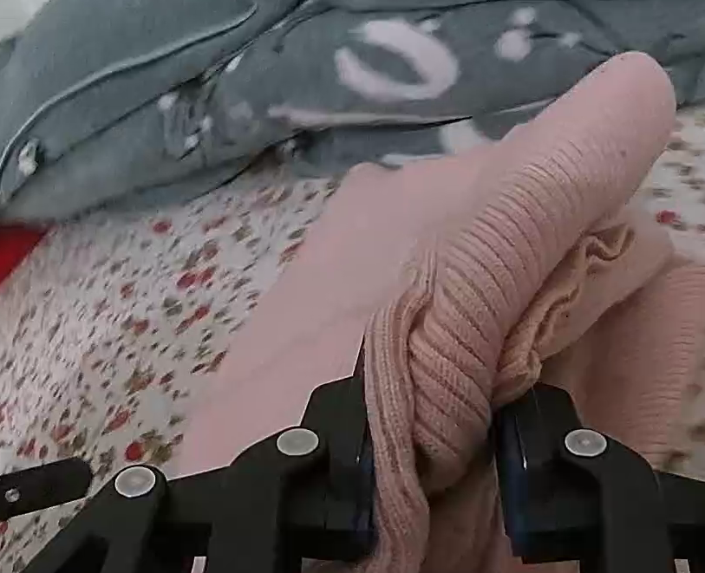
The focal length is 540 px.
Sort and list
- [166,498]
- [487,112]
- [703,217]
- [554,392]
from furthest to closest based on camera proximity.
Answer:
[487,112], [703,217], [554,392], [166,498]

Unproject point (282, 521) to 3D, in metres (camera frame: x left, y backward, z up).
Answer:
(0.011, -0.071, -0.033)

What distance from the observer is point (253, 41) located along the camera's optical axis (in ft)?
1.490

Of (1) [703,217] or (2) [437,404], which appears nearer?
(2) [437,404]

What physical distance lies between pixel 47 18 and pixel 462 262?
0.773 metres

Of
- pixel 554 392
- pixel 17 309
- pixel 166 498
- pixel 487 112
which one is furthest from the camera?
pixel 17 309

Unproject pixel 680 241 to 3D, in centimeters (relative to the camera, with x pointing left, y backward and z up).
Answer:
(-16.6, -23.7, 1.9)

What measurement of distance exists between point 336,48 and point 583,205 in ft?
1.101

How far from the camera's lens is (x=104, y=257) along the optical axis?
62.3 centimetres

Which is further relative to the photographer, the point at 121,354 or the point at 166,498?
the point at 121,354

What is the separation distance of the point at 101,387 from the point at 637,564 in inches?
16.63

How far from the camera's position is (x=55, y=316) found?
0.559 metres

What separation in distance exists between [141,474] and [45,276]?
0.750 m

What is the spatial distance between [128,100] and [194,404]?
1.164ft

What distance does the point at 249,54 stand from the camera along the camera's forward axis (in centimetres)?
44.4

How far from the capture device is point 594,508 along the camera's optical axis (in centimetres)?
6.8

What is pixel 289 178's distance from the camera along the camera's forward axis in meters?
0.518

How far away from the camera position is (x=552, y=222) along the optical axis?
107 millimetres

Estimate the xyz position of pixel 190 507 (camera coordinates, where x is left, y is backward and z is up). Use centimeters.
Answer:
(2.6, -7.5, -3.4)

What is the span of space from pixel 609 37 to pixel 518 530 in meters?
0.332

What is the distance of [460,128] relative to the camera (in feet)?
1.274

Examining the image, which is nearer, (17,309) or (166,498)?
(166,498)

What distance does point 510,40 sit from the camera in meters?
0.330
